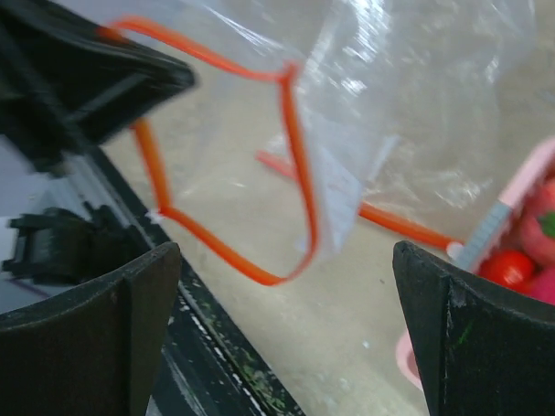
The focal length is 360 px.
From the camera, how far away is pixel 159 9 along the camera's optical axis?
63.1 cm

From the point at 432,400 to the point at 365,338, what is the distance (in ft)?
0.85

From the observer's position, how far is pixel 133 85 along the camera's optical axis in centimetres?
20.6

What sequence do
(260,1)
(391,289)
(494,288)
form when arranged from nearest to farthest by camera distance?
(494,288)
(391,289)
(260,1)

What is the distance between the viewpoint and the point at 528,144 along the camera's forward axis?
0.33 meters

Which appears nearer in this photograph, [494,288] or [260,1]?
[494,288]

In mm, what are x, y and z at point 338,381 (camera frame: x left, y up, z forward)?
(-62, -174, 356)

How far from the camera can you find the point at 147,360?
11.6 centimetres

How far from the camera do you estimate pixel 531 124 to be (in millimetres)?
328

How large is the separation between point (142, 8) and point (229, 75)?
0.23 metres

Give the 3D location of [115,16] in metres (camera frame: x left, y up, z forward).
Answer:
(0.266, 0.315, 0.593)

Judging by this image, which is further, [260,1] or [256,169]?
[260,1]

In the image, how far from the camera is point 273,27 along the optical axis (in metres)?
0.51

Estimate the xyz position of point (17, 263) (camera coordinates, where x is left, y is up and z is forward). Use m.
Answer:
(0.275, -0.059, 0.384)

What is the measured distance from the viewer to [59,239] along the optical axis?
41.1 cm

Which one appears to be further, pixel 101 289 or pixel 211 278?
pixel 211 278

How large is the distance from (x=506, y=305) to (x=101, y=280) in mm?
104

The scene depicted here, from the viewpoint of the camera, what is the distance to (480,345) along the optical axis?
0.263 ft

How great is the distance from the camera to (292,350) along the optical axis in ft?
1.27

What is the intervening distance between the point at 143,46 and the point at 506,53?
34.8cm

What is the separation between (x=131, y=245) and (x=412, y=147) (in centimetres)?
39.9

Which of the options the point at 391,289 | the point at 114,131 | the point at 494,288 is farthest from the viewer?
the point at 391,289

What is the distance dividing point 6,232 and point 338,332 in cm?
37.0
